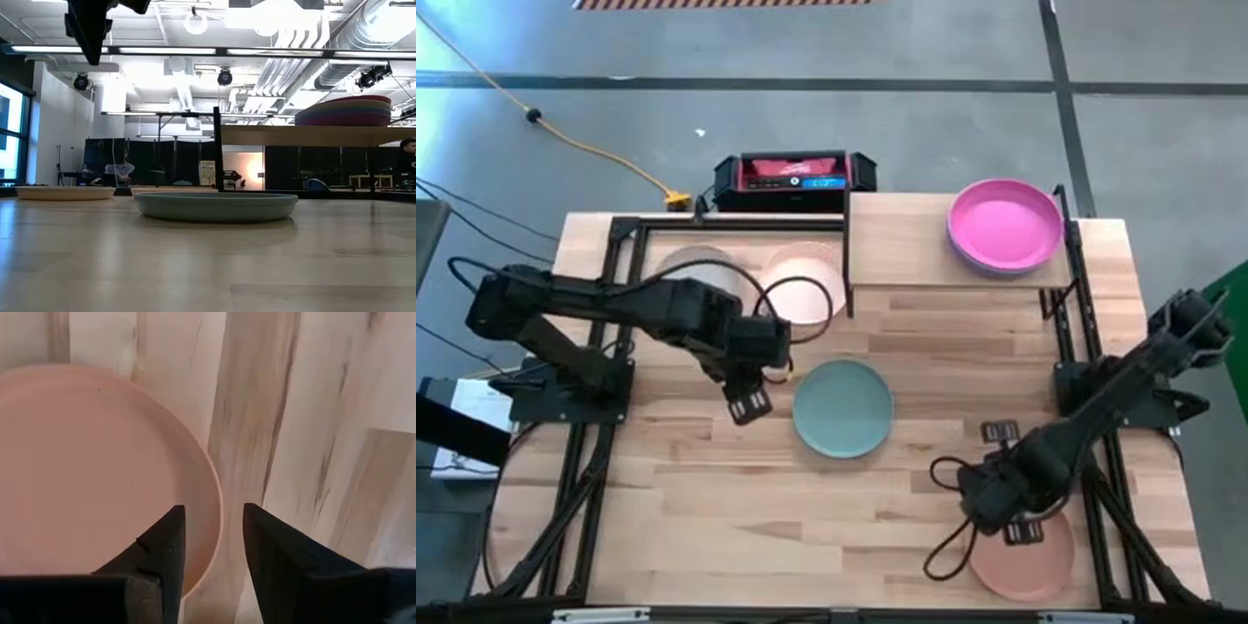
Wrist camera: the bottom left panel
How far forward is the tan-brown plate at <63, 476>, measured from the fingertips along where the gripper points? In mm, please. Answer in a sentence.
The remaining forward travel before the fingers are even with the tan-brown plate at <63, 476> is 86 millimetres.
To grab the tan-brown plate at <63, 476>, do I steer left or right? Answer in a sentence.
To center on the tan-brown plate at <63, 476>, the arm must translate left.
